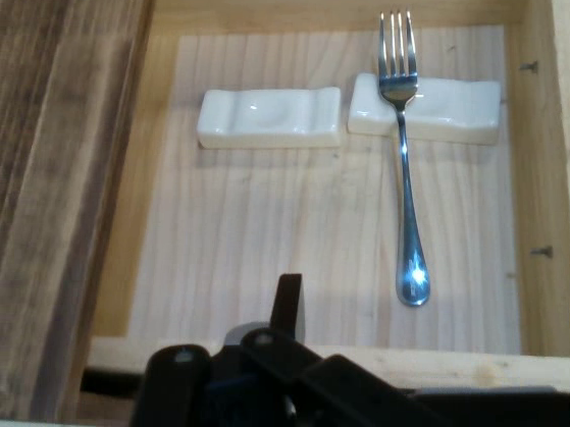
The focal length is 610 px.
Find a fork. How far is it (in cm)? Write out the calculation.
Location: (398, 86)
Opposite edges: (393, 14), (411, 305)
Size in the image = √((411 - 393)² + (305 - 14)²) = 292 px
Physical size ≈ 21.0 cm
Depth = focal length · physical size / size in the image = 610 · 21.0 / 292 = 43.9 cm
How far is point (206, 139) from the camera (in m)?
0.451
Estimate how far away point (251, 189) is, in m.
0.447
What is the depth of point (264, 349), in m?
0.123
